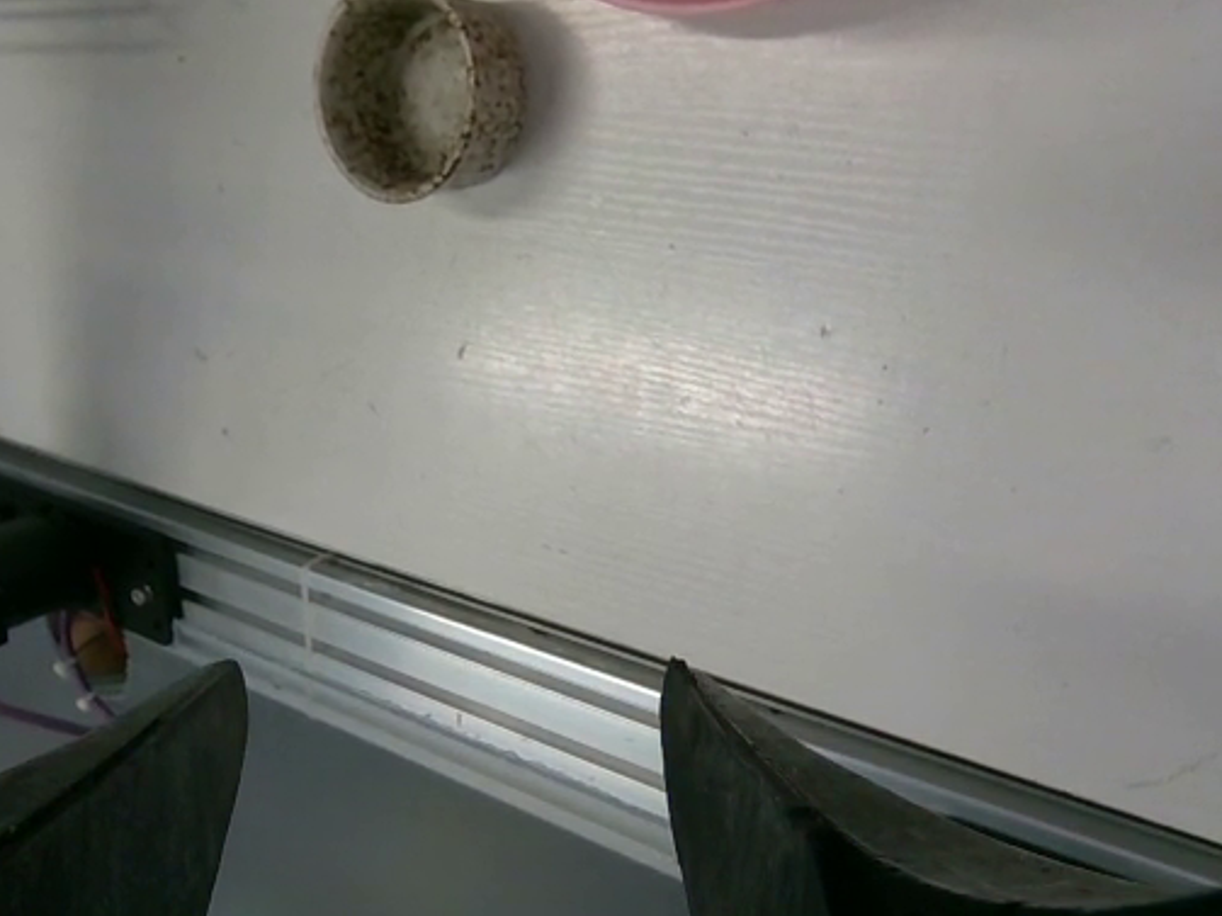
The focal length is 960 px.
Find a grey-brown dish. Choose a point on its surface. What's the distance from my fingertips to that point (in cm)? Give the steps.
Where the fingertips would meet: pixel (448, 687), depth ≈ 14.9 cm
Grey-brown dish: pixel (423, 64), depth ≈ 35.4 cm
Forward = object depth - fingertip depth = 35.4 - 14.9 = 20.5 cm
Right of the fingertips ≈ -1.7 cm
Down from the fingertips ≈ -20.6 cm
Distance = sqrt(forward^2 + right^2 + down^2) = sqrt(20.5^2 + (-1.7)^2 + (-20.6)^2) = 29.1 cm
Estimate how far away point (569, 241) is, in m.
0.351
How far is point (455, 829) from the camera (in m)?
0.492
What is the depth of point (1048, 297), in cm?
27.3
